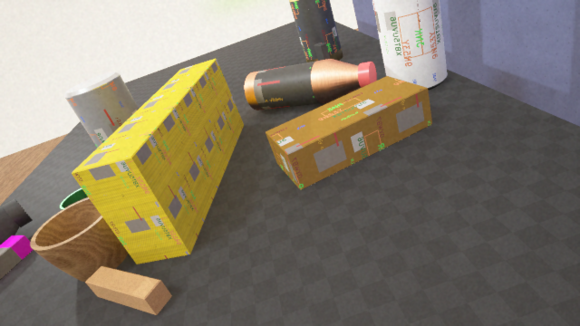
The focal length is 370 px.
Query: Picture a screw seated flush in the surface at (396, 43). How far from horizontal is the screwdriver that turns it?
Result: 0°.
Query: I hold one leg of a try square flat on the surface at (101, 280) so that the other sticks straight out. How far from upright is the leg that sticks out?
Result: 1°.
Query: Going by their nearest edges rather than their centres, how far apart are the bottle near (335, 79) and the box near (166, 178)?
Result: 2.3 cm.
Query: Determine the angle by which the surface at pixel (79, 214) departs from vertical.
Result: 8°.
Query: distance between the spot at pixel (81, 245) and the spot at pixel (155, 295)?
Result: 8.0 cm.
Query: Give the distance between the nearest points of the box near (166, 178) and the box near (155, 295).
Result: 1.8 cm.
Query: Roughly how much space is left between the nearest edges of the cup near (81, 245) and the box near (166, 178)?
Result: 0.7 cm.
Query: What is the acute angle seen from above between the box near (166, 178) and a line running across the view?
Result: 86°.
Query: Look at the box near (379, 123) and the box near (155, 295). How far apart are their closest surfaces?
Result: 13.1 cm.
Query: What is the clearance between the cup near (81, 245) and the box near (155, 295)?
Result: 0.9 cm.
